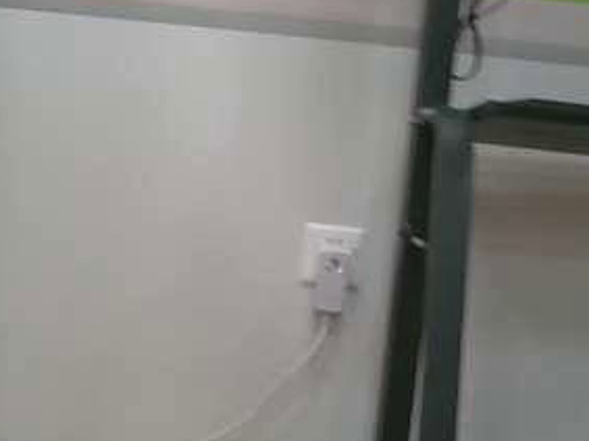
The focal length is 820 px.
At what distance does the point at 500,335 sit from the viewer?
3.860ft

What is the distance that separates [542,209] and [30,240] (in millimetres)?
724

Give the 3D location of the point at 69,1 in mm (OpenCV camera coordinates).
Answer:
(-306, -297, 1122)

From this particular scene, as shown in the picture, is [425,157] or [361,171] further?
[361,171]

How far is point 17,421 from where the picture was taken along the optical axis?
113.5 centimetres

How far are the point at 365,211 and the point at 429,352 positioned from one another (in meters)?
0.330

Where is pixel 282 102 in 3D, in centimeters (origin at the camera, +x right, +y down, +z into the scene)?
(-1.8, -16.1, 114.6)

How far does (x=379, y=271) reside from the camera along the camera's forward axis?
3.807 feet

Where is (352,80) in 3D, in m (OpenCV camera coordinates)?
(0.079, -0.192, 1.151)

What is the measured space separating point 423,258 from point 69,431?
0.559 meters

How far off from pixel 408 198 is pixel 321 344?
261mm

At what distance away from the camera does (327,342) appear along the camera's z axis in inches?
45.62

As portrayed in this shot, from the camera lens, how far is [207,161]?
1.142 metres

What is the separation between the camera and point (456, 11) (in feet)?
3.332

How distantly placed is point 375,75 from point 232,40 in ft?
0.668

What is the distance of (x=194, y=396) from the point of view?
114.9 cm

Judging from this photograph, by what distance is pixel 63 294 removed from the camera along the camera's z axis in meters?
1.134

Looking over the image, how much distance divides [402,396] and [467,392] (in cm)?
17.7

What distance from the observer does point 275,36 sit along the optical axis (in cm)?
114.2

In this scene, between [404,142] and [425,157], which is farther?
[404,142]

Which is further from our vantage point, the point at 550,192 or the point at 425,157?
the point at 550,192
